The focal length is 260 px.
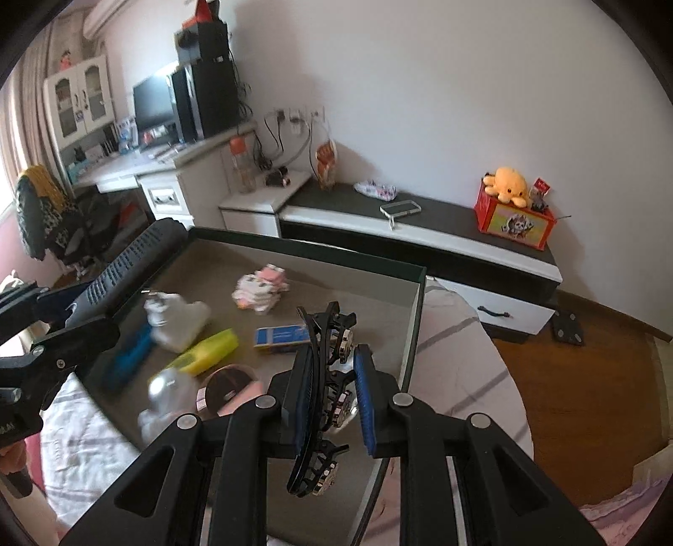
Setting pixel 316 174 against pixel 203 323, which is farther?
pixel 316 174

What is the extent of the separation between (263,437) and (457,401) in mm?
181

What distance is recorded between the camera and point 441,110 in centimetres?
78.0

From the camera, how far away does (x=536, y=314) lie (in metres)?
0.829

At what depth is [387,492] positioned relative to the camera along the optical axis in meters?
0.139

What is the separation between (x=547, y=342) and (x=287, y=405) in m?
1.440

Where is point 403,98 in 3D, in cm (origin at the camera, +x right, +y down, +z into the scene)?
(28.7, -75.5, 80.2)

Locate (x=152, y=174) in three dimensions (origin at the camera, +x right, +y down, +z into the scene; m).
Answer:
(-0.724, -0.462, 0.796)

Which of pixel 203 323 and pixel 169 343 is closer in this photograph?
pixel 169 343

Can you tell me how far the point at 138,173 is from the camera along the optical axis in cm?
80.4

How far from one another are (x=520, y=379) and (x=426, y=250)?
725mm

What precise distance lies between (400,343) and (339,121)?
1.068 meters

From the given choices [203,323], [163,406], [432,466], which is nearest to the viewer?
[432,466]

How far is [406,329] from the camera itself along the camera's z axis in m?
0.234

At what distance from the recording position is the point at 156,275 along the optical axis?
0.800ft

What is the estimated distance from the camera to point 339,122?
96.4 centimetres

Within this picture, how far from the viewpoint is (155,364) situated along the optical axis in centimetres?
20.8

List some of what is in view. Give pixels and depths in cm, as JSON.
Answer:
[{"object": "remote", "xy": [126, 265], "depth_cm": 10.0}, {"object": "orange plush", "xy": [511, 189], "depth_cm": 72.6}, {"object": "blue packet", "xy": [280, 336], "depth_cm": 21.6}, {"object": "white figurine", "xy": [177, 315], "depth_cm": 20.6}, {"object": "pink tin", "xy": [227, 389], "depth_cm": 14.6}, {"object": "striped cloth", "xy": [459, 336], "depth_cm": 22.6}]
